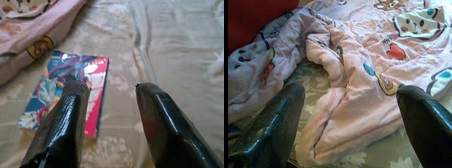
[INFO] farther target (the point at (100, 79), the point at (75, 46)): point at (75, 46)
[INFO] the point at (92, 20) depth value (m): 0.487
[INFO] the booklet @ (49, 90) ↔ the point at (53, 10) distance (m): 0.268
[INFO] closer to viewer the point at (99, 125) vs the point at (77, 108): point at (77, 108)
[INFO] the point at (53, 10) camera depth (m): 0.431
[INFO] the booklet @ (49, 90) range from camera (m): 0.318
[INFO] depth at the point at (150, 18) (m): 0.493
